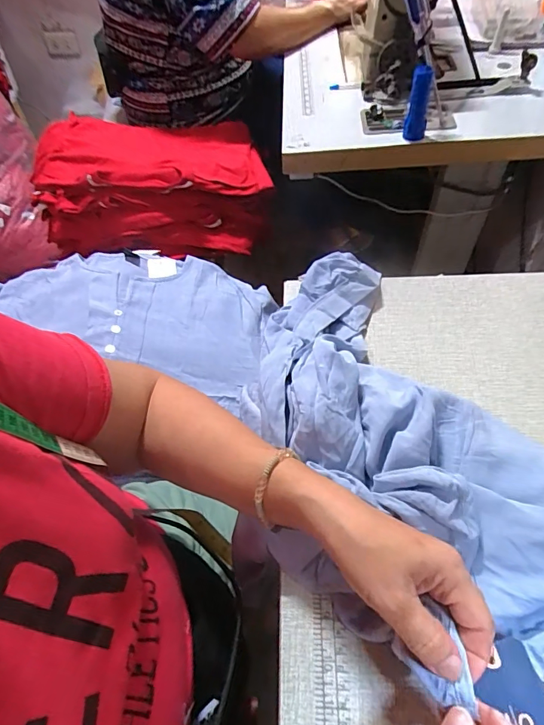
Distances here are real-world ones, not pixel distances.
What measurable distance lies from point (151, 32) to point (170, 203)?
0.383 m

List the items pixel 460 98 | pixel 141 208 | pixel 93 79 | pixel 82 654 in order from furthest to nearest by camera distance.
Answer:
pixel 93 79
pixel 141 208
pixel 460 98
pixel 82 654

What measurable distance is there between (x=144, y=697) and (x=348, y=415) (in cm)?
25.1

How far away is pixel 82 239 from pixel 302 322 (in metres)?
0.698

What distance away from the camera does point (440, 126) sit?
0.692 meters

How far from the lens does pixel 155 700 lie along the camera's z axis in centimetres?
30.9

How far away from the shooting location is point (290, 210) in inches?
55.04

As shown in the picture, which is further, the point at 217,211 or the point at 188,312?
the point at 217,211

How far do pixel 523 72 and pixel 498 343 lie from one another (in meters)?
0.560

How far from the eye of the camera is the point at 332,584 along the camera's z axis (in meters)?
0.318

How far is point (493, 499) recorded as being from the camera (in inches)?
12.62

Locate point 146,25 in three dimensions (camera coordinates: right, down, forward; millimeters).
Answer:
(-269, -722, 915)

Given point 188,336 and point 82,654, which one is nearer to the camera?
point 82,654

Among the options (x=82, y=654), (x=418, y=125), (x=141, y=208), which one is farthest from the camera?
(x=141, y=208)

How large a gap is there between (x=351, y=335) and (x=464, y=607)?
0.873 ft

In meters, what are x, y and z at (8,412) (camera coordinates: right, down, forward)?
(-0.159, 0.030, 0.259)

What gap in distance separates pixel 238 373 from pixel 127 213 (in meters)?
0.473

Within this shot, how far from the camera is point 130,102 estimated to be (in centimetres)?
106.5

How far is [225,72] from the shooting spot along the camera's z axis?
3.405 ft

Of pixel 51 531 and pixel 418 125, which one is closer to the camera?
pixel 51 531

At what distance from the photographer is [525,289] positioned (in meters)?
0.480

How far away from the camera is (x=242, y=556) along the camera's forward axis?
376 millimetres

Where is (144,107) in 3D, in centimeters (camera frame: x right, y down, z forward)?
(-31.6, -63.2, 105.8)
